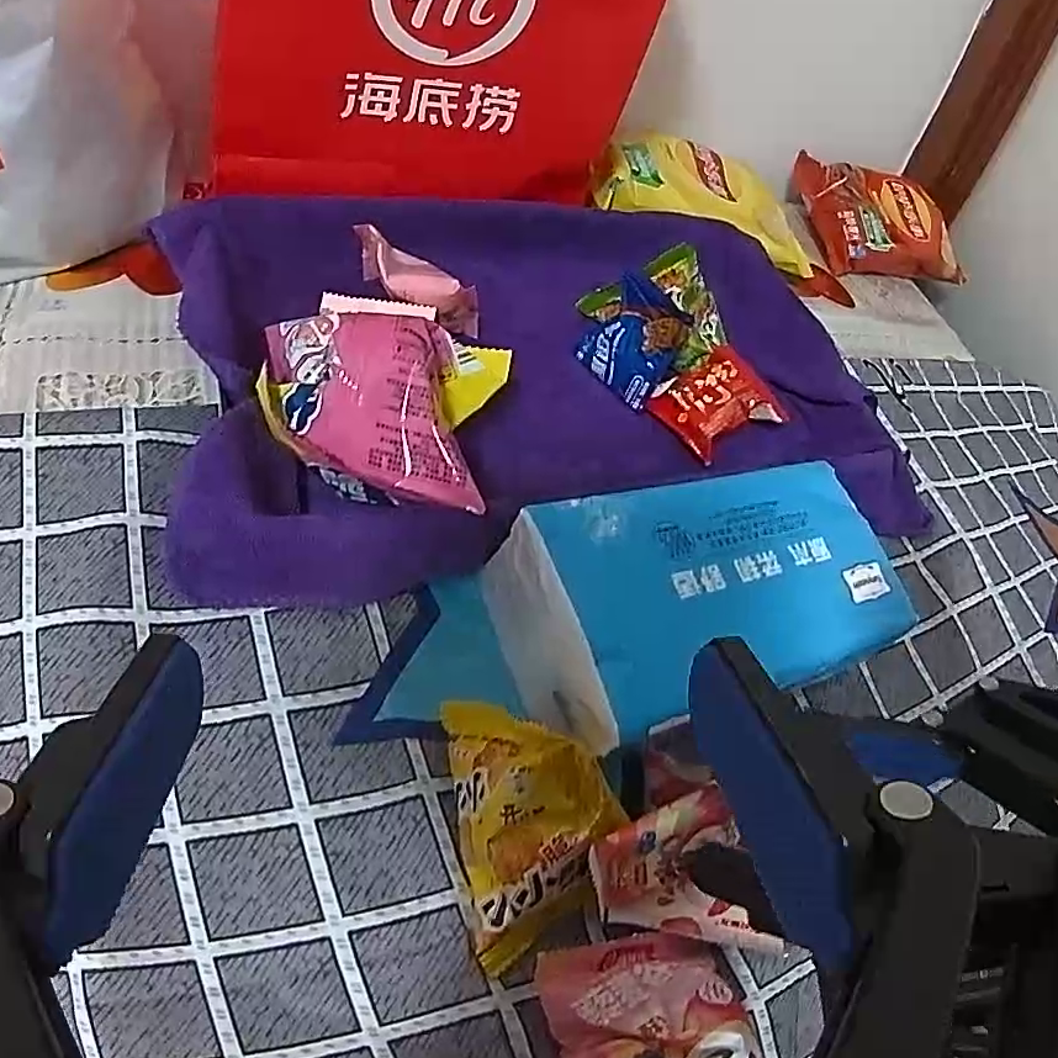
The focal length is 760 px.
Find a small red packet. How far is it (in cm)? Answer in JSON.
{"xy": [721, 393], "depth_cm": 35.7}
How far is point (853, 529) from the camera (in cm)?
27.8
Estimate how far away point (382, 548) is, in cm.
26.0
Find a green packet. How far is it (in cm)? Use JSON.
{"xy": [675, 270], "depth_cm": 37.1}
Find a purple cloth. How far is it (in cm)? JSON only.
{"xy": [257, 533], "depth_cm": 24.7}
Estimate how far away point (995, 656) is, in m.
0.32
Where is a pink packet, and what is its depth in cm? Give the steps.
Location: (407, 276)
Opposite edges: (362, 248), (477, 320)
Size in pixels = √((477 - 362)² + (320 - 248)²) = 136 px
Real size ≈ 6.5 cm
Depth = focal length × real size / size in pixels = 760 × 6.5 / 136 = 36.3 cm
